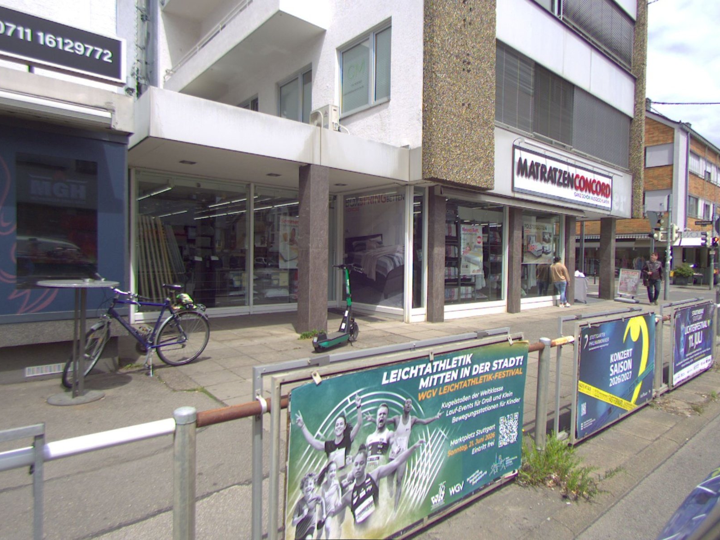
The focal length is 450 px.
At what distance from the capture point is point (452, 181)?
30.8 ft

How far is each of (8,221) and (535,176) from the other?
36.1 feet

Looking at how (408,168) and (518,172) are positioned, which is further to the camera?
(518,172)

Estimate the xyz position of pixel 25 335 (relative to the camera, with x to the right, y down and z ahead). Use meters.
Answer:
(-3.53, 0.67, 4.67)

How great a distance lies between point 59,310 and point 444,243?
8732mm

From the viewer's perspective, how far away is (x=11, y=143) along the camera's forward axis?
178 inches

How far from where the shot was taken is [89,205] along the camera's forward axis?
5.05 meters

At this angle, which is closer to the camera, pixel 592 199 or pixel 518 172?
pixel 518 172

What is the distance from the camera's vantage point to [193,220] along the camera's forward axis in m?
17.6

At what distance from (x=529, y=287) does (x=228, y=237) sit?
1062 cm

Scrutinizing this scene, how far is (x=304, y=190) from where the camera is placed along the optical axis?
303 inches

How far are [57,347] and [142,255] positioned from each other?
4143mm

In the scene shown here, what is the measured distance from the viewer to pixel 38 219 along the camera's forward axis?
15.6ft

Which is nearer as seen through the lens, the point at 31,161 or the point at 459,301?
the point at 31,161

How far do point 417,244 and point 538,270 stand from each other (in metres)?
5.91

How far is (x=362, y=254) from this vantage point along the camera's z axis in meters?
10.7

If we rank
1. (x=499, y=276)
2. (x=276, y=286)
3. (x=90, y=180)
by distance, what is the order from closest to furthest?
(x=90, y=180), (x=276, y=286), (x=499, y=276)

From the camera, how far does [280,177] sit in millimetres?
9213

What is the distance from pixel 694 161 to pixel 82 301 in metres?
36.2

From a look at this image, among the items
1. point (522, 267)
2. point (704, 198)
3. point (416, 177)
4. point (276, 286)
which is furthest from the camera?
point (704, 198)

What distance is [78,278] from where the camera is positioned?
461 centimetres

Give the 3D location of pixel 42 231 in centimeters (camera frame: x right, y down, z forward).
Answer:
(-343, -39, 478)

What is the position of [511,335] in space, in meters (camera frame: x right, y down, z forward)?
(2.84, 1.18, 8.42)
